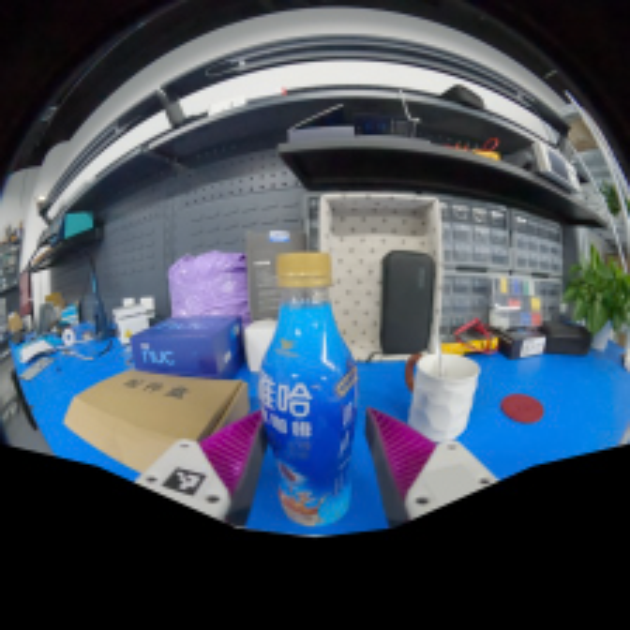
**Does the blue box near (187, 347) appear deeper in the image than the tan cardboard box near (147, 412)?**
yes

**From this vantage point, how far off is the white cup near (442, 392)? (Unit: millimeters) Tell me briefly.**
The white cup near (442, 392) lies at roughly 232 millimetres from the camera.

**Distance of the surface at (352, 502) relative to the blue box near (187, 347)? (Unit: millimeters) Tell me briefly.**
The blue box near (187, 347) and the surface at (352, 502) sit about 343 millimetres from each other.

